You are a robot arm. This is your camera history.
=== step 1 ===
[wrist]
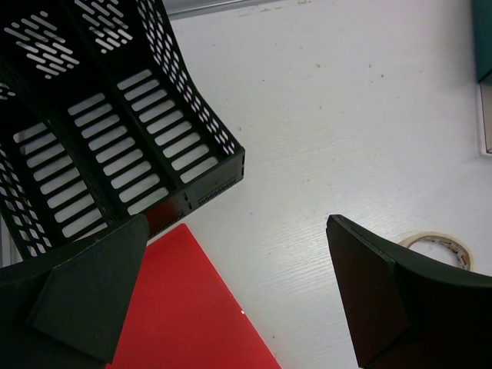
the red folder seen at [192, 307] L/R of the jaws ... Left
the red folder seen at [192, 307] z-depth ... 353 millimetres
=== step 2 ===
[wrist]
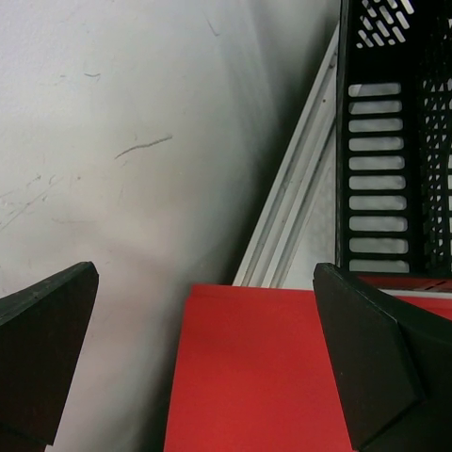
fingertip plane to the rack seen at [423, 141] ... 231 millimetres
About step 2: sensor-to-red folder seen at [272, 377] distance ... 377 millimetres
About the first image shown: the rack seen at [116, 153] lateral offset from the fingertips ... Left: 180 millimetres
